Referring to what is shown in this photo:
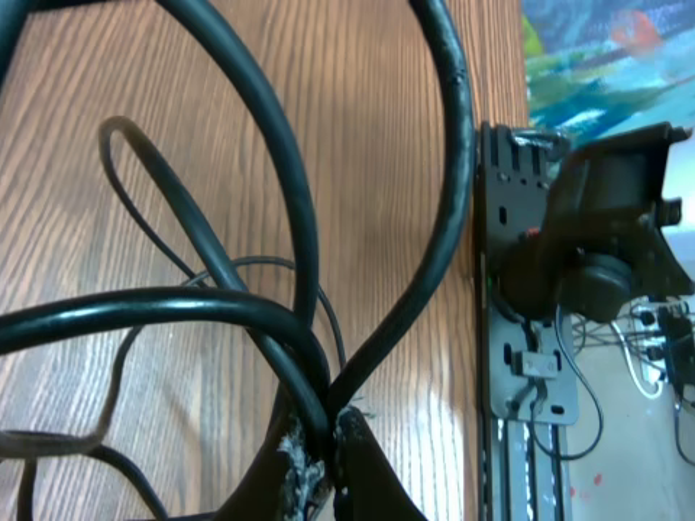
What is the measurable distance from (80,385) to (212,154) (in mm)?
191

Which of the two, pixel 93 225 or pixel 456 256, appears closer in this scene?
pixel 93 225

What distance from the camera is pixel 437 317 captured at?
1.207 feet

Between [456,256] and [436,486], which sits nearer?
[436,486]

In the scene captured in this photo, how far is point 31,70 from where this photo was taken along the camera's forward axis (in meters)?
0.354

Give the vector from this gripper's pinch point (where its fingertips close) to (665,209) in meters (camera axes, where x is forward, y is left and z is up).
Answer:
(0.120, -0.147, 0.057)

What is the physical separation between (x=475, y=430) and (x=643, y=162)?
0.694 feet

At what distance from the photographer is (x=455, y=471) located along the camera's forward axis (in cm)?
33.4

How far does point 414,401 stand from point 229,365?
135mm

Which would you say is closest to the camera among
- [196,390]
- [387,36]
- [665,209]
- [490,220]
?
[665,209]

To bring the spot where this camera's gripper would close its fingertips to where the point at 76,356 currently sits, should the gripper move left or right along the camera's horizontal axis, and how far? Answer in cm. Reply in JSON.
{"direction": "left", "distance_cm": 17.2}

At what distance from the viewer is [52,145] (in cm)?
33.9

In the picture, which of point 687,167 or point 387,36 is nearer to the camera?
point 687,167

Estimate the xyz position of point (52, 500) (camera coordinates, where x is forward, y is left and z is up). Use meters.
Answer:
(0.271, 0.175, -0.143)

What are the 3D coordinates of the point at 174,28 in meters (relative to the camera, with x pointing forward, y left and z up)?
(0.396, 0.148, 0.199)

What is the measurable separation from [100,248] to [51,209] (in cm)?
4.6

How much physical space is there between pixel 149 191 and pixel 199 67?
122 mm

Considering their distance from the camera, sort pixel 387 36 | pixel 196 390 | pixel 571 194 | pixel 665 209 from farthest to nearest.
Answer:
pixel 387 36
pixel 196 390
pixel 571 194
pixel 665 209

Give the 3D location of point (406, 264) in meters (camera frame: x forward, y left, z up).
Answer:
(0.376, -0.046, -0.003)

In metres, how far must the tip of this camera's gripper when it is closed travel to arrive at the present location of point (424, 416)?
0.265

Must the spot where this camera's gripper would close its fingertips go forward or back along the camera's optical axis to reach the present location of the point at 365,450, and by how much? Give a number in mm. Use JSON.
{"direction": "back", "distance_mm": 23}

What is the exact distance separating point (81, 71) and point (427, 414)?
37.5cm

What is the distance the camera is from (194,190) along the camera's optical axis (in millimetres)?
354

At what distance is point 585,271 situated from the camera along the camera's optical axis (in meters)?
0.241

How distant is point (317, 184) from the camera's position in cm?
37.9

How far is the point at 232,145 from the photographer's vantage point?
1.225ft

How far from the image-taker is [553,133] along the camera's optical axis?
42.2 centimetres
